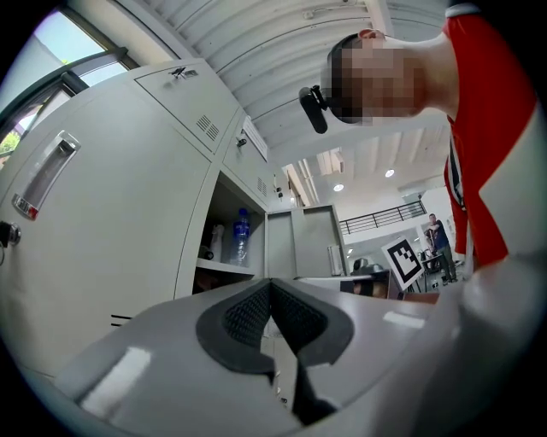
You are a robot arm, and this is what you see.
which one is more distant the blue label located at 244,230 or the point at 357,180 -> Looks like the point at 357,180.
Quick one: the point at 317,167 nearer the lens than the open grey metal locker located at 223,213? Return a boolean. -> false
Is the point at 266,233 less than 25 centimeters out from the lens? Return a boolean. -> false
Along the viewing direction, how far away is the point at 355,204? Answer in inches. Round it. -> Around 236 inches.
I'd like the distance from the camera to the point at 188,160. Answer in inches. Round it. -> 9 inches.
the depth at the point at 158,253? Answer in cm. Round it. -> Roughly 14 centimeters from the viewpoint.
